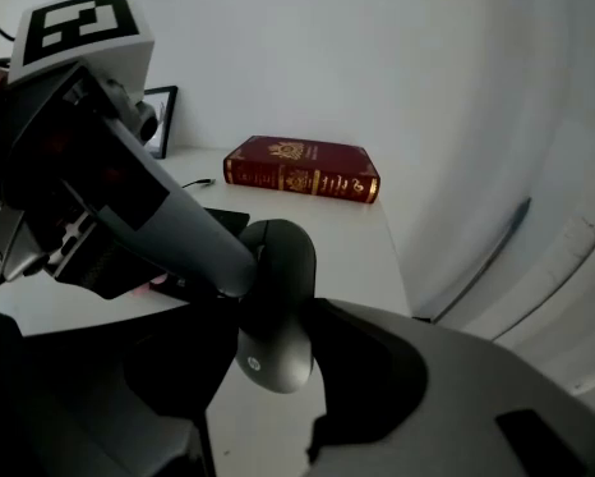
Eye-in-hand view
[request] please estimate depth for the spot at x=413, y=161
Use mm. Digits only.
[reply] 424
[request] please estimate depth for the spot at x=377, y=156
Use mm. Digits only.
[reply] 430
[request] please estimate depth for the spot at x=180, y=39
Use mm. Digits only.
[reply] 270
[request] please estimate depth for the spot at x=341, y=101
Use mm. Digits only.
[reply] 358
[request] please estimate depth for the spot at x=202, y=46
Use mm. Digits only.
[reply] 288
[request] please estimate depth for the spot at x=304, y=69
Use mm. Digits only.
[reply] 320
